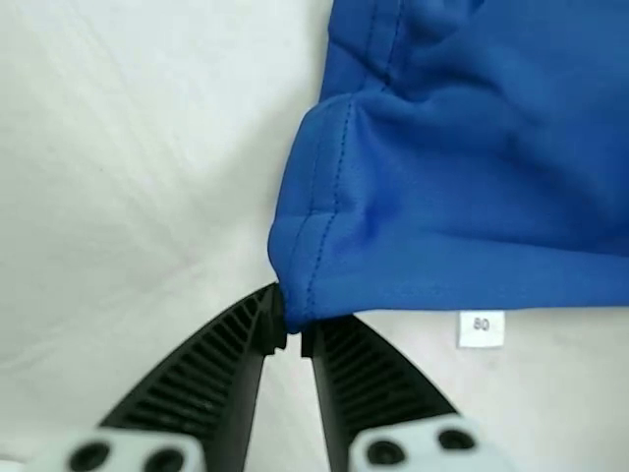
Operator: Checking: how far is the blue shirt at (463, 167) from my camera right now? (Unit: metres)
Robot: 0.151
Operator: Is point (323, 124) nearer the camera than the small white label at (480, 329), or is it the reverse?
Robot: point (323, 124)
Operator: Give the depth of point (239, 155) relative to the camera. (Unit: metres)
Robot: 0.161
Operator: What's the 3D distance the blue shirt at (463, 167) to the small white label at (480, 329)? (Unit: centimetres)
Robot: 6.7
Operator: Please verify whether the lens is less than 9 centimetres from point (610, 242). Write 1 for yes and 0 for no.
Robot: 0
